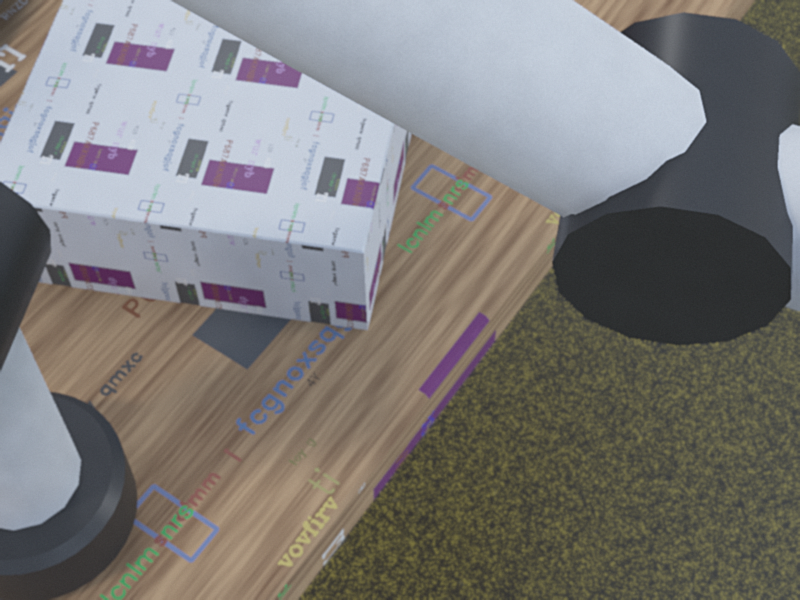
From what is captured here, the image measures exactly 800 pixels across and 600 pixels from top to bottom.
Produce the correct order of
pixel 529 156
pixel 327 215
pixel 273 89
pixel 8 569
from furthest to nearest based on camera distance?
pixel 273 89
pixel 327 215
pixel 8 569
pixel 529 156

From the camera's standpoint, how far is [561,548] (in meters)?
1.301

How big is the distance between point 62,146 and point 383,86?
304 mm

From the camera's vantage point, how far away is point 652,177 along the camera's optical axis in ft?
0.999

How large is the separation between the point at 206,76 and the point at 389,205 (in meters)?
0.096

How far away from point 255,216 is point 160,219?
1.48 inches

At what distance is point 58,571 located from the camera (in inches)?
18.92

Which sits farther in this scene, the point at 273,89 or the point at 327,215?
the point at 273,89

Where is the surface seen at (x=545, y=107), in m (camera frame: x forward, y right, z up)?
(0.286, 0.031, 0.042)

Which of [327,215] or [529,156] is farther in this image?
[327,215]

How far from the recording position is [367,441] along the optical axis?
1.759 ft

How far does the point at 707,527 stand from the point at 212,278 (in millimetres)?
883

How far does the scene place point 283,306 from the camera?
560mm

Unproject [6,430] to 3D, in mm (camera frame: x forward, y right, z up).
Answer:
(426, -127, -42)

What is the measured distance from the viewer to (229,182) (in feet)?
1.758

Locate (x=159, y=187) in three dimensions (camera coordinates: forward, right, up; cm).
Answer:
(53.5, -9.7, 4.5)

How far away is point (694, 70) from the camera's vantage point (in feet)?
1.052

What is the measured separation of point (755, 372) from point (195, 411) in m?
0.981

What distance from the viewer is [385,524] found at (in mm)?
1316

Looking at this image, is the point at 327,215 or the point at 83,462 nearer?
the point at 83,462

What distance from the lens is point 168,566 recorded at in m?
0.507

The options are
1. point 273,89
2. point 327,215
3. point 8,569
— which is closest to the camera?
point 8,569

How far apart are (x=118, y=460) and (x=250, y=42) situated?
26.0 centimetres
